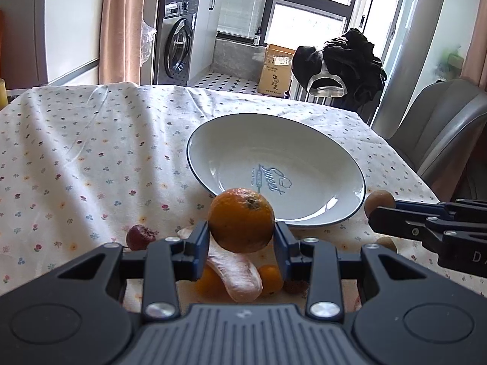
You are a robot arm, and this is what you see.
<question>Which of the cloth at (68, 167) and the white plate is at the front, depth-wise?
A: the cloth B: the white plate</question>
<answer>A</answer>
<question>I'd like the distance from the camera to the orange at (241, 216).
A: 138 mm B: 95 mm</question>
<answer>A</answer>
<question>If I drew a straight line from the white plate at (312, 182) to the orange at (241, 216), how long would it be?
A: 223 mm B: 140 mm C: 357 mm D: 570 mm</question>
<answer>A</answer>
